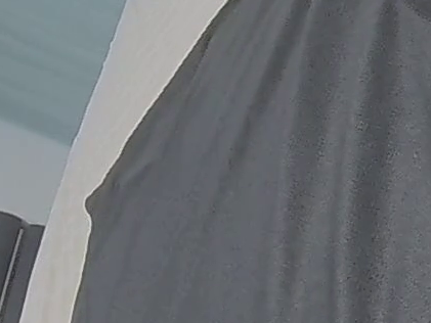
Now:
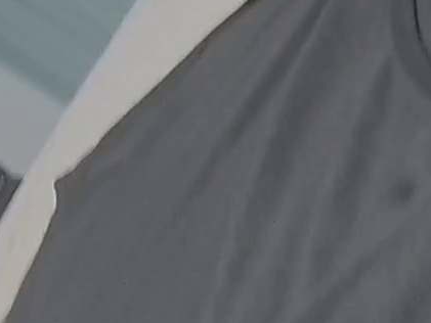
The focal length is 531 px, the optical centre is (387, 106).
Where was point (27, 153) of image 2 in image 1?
[42, 197]
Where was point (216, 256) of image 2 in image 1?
[270, 201]
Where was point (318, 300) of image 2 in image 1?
[374, 201]
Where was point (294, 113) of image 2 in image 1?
[313, 65]
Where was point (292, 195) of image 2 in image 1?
[328, 130]
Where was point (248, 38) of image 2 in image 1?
[250, 19]
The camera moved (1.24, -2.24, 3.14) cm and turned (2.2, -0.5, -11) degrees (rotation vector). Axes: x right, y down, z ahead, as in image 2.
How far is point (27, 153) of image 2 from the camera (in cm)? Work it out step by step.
In image 1: (42, 197)
Lens distortion: too large to triangulate
Depth ≈ 227.4 cm
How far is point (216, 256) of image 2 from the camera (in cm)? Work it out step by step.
In image 1: (270, 201)
Lens distortion: too large to triangulate
Depth ≈ 23.7 cm
